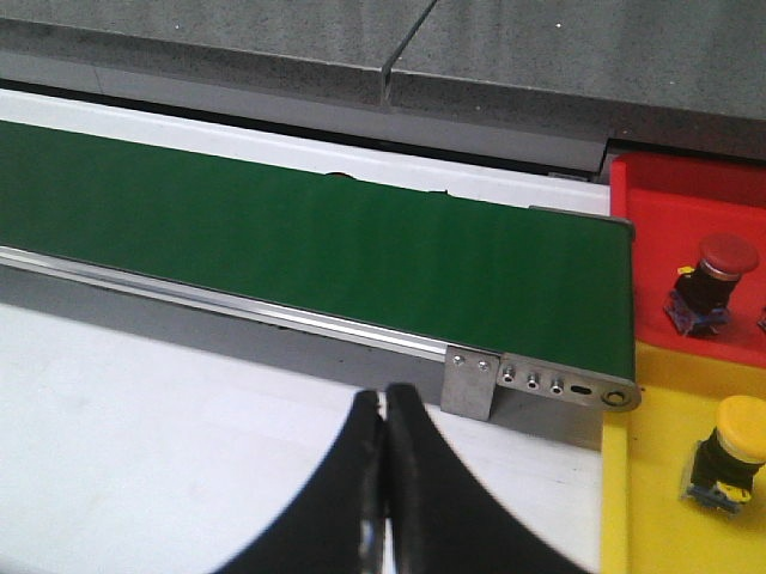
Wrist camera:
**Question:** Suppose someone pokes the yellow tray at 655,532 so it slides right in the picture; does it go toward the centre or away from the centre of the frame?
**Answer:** Away from the centre

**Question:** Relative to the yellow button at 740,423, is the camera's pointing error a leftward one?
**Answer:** Yes

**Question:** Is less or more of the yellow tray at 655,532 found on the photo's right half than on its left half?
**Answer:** More

